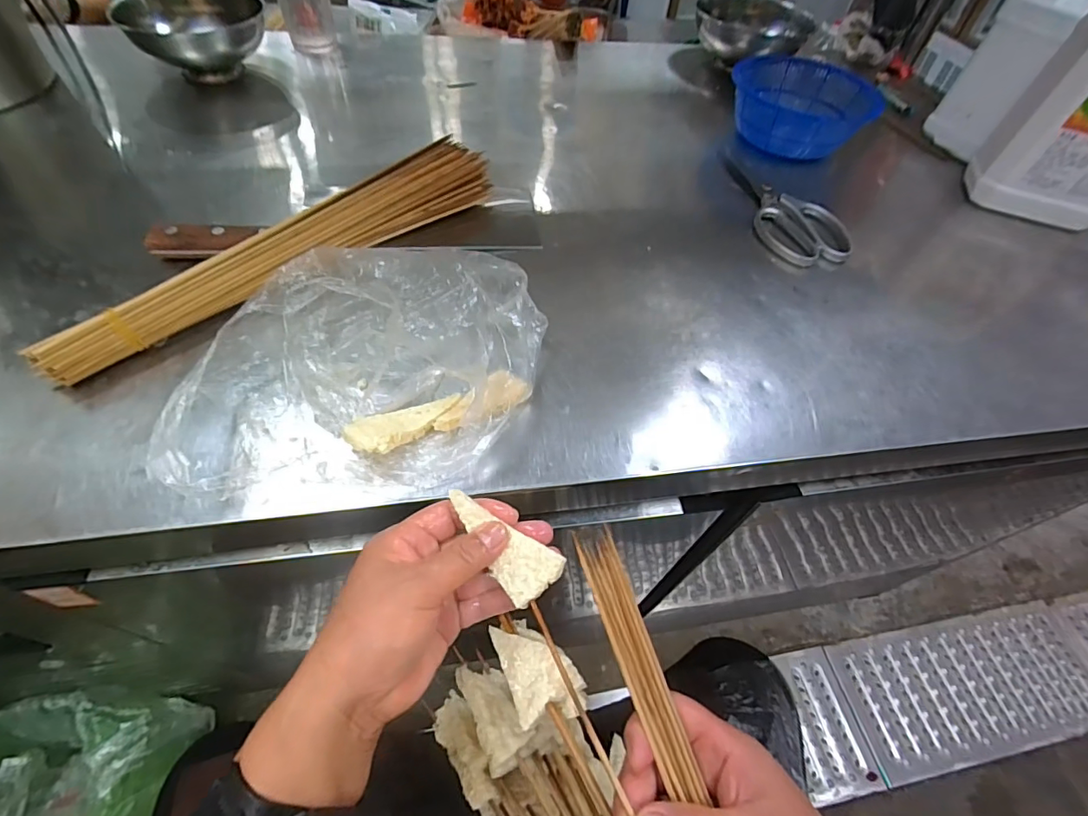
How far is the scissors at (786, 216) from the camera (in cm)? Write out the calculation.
Opposite edges: (725, 170), (850, 240)
Physical span parallel to the image plane: about 15.9 cm
Apparent span = sqrt((850 - 725)^2 + (240 - 170)^2) = 143 px
Focal length: about 500 px
Depth = focal length * physical span / apparent span = 500 * 15.9 / 143 = 55.6 cm
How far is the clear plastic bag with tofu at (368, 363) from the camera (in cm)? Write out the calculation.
Opposite edges: (167, 401), (534, 383)
Physical span parallel to the image plane: about 25.4 cm
Apparent span = sqrt((534 - 167)^2 + (401 - 383)^2) = 367 px
Depth = focal length * physical span / apparent span = 500 * 25.4 / 367 = 34.6 cm
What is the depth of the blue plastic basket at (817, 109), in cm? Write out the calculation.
Opposite edges: (734, 107), (886, 107)
Physical span parallel to the image plane: about 20.1 cm
Apparent span = 886 - 734 = 152 px
Depth = focal length * physical span / apparent span = 500 * 20.1 / 152 = 66.1 cm
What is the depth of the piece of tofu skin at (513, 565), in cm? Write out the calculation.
Opposite edges: (452, 490), (540, 595)
Physical span parallel to the image plane: about 7.6 cm
Apparent span = sqrt((540 - 452)^2 + (595 - 490)^2) = 137 px
Depth = focal length * physical span / apparent span = 500 * 7.6 / 137 = 27.7 cm
